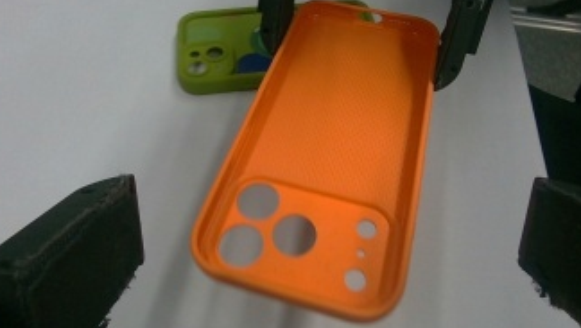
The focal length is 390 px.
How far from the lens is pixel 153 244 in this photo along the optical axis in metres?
0.222

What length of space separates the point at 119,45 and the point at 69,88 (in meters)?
0.051

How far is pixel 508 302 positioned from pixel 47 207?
270 millimetres

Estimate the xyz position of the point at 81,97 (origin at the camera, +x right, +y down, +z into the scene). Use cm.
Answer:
(-14.7, -4.7, 27.6)

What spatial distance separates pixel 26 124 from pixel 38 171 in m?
0.041

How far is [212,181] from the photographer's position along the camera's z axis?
24.3 cm

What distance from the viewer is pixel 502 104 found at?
279mm

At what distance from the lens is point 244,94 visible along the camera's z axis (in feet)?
0.914

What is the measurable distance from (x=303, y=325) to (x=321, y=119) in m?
0.107

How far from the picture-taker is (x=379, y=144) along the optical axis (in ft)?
0.560

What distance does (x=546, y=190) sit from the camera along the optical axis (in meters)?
0.077

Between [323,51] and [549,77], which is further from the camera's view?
[549,77]

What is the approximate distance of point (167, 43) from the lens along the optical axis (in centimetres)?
30.3

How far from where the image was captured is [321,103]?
18.5cm

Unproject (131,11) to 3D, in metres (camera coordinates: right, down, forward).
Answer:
(-0.130, -0.126, 0.321)

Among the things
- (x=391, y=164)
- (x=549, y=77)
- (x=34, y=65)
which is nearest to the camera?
(x=391, y=164)

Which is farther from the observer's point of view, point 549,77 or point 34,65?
point 549,77

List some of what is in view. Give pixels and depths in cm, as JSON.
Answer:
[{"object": "green case", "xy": [214, 60], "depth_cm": 27.9}]
